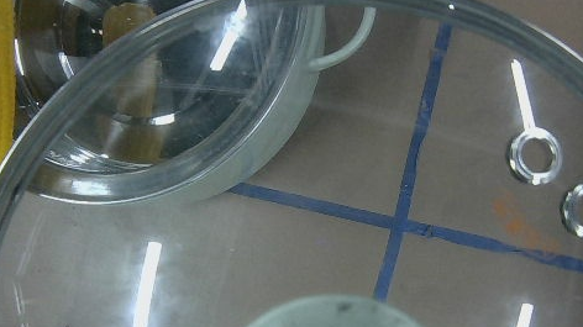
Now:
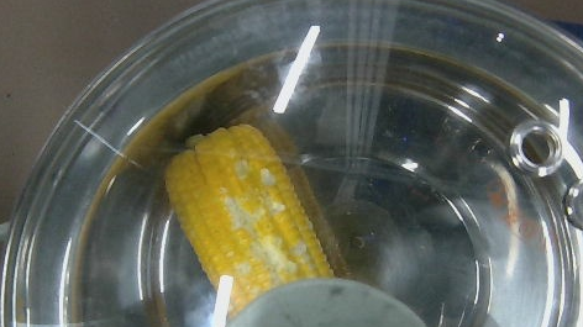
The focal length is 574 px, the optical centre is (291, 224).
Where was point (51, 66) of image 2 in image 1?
out of view
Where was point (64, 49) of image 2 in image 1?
out of view
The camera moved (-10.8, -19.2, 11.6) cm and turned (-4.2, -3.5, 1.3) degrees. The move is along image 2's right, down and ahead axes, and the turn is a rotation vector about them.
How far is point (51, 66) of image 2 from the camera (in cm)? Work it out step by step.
Match in image 1: out of view, so can't triangulate
Estimated depth ~ 33.1 cm
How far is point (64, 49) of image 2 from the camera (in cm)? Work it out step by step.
Match in image 1: out of view, so can't triangulate
Estimated depth ~ 32.9 cm
